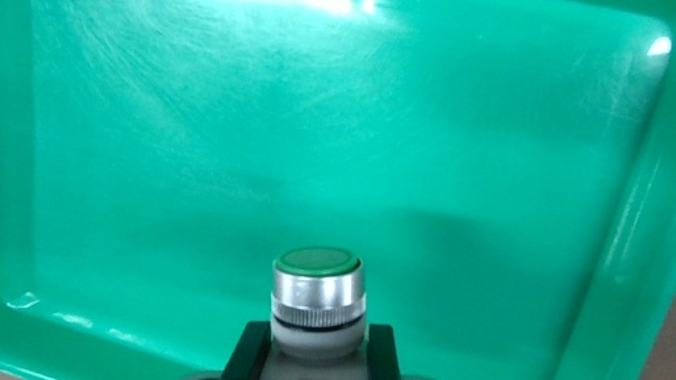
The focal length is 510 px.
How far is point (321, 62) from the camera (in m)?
0.21
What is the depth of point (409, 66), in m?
0.21
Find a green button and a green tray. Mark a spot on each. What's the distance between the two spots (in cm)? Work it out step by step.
Green button: pixel (309, 261), depth ~ 14.7 cm
Green tray: pixel (201, 72), depth ~ 22.6 cm
Difference in the image plane ~ 8.9 cm
Depth difference = 22.6 - 14.7 = 7.9 cm
Distance = sqrt(difference in the image plane**2 + depth difference**2) = sqrt(8.9**2 + 7.9**2) = 11.9 cm
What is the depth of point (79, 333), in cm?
28.1
